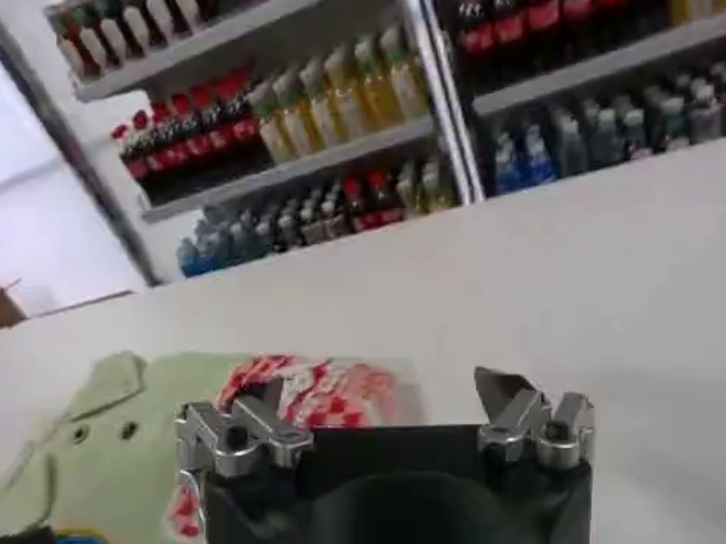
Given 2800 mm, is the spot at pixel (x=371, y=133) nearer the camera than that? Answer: Yes
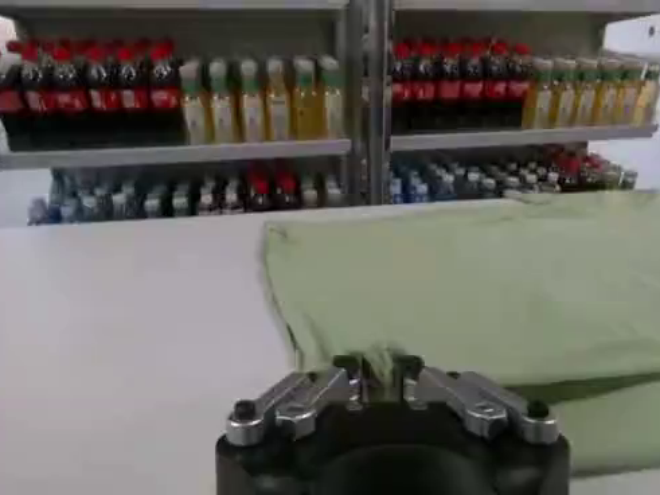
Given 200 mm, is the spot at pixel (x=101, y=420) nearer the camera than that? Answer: No
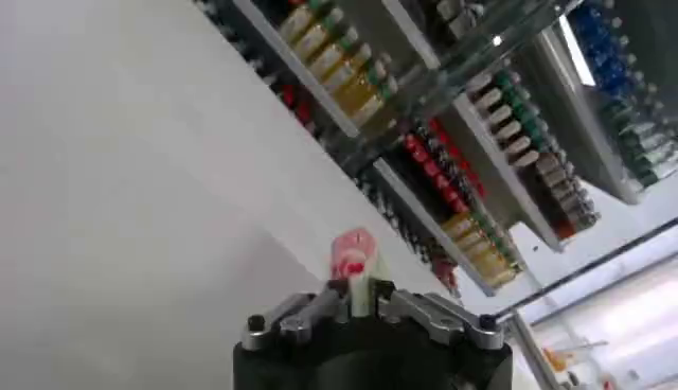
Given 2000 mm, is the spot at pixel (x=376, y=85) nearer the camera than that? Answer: Yes
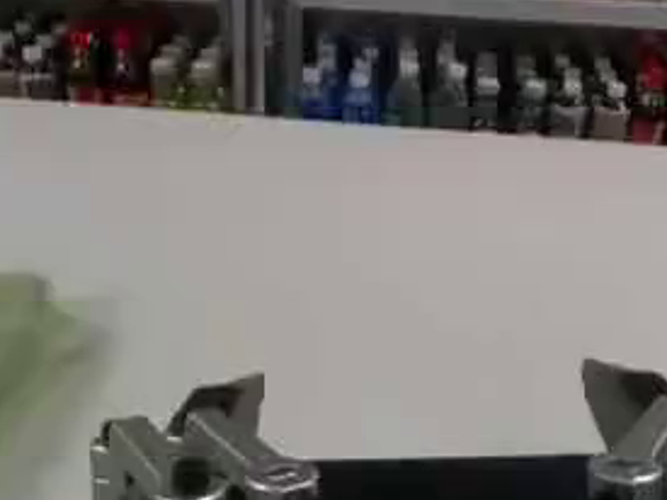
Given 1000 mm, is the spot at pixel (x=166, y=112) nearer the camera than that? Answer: Yes
